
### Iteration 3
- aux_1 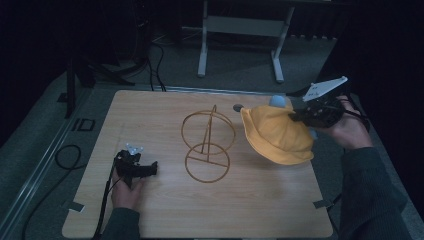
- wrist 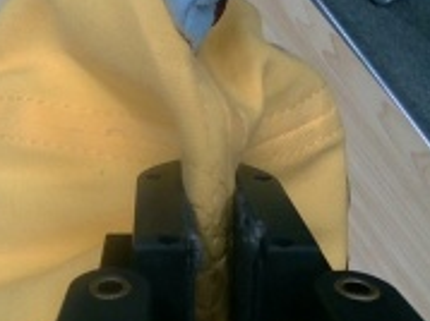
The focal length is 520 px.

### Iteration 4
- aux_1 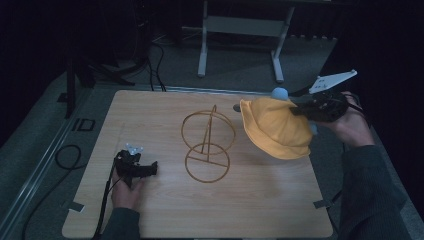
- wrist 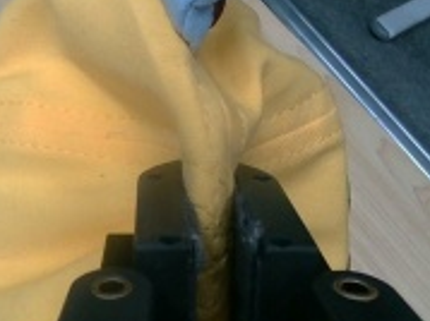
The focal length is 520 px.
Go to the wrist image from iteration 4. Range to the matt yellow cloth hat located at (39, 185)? 13.1 centimetres
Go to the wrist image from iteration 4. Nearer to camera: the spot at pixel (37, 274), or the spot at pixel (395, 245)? The spot at pixel (37, 274)
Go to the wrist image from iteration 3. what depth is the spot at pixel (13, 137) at 13.3 centimetres
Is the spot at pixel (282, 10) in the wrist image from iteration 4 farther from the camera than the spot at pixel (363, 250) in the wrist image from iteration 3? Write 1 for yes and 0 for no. 1
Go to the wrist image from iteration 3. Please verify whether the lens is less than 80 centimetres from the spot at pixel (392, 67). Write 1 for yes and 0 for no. 0
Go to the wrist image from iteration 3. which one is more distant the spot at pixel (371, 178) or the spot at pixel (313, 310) The spot at pixel (371, 178)
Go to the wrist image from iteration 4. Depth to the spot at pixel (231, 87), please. 12.6 centimetres
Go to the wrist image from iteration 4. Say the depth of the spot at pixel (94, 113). 13.2 centimetres
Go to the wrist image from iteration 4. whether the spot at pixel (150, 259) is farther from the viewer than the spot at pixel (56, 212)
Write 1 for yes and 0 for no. 0
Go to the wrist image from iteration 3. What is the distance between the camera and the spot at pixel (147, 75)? 10.6 centimetres
